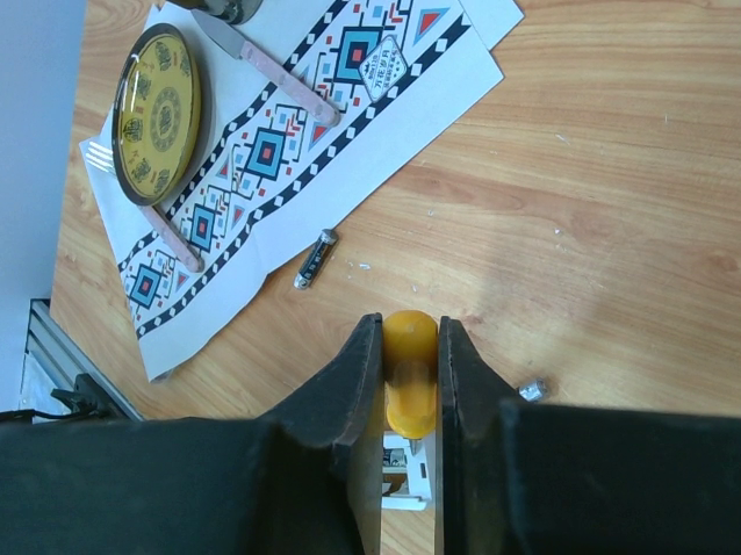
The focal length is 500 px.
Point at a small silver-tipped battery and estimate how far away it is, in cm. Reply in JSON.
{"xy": [306, 276], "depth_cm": 30.6}
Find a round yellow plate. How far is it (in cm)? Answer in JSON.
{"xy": [158, 96], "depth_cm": 43.5}
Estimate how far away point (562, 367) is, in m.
0.212
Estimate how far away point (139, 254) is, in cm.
44.9
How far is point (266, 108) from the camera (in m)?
0.345
